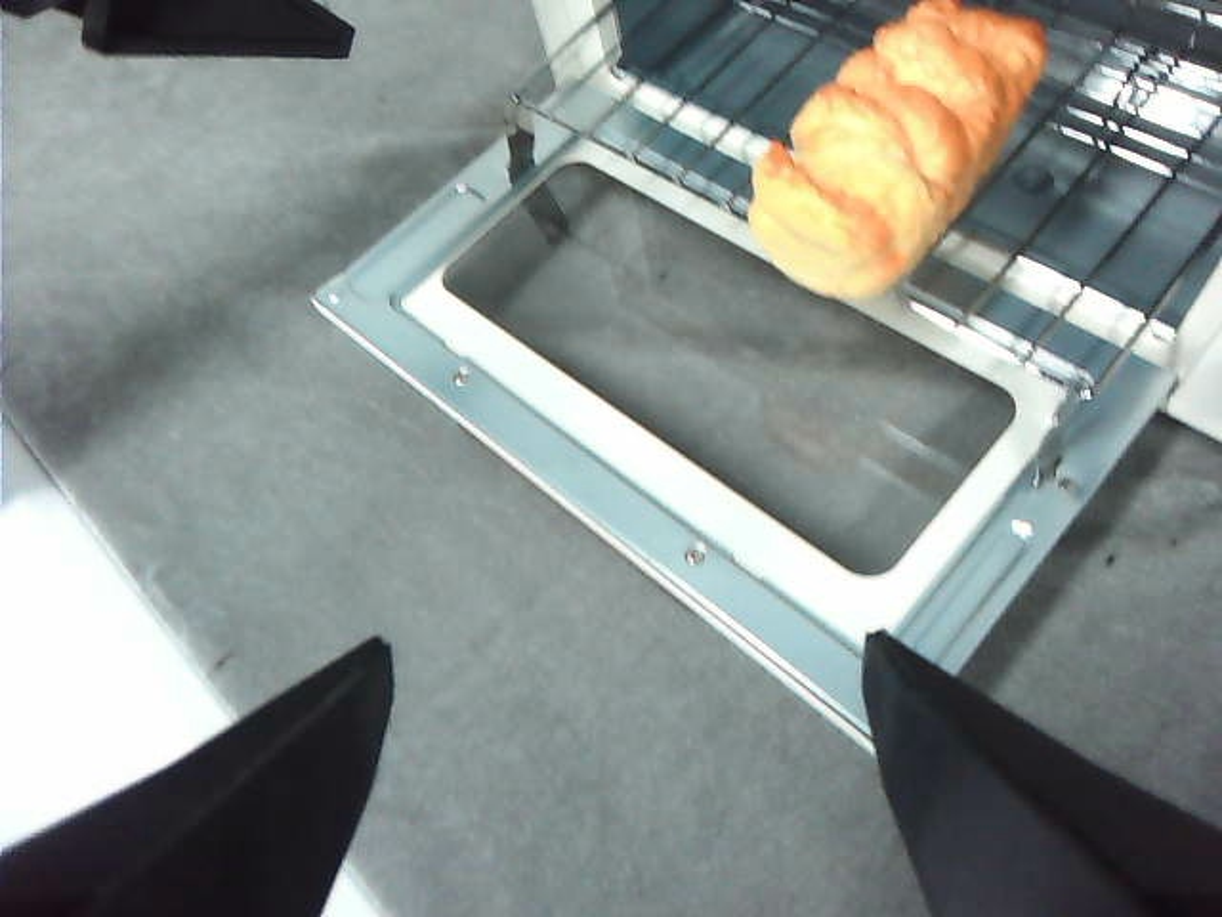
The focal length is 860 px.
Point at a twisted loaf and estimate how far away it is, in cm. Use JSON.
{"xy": [898, 132], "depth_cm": 25.2}
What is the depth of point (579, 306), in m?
0.391
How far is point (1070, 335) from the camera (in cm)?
30.4
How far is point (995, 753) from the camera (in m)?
0.087
